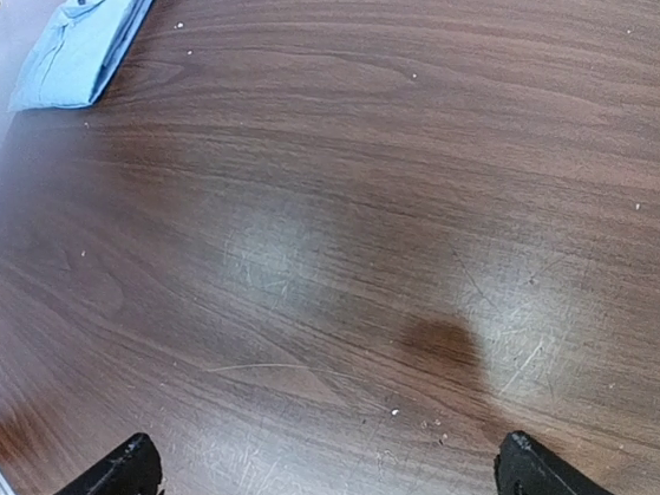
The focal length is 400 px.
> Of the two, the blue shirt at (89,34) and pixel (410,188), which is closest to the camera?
pixel (410,188)
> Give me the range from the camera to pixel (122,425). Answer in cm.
24.4
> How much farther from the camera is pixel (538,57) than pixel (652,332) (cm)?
5.3
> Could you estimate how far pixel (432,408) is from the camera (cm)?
17.9
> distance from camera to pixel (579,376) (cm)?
15.7
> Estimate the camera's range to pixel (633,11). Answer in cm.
18.0
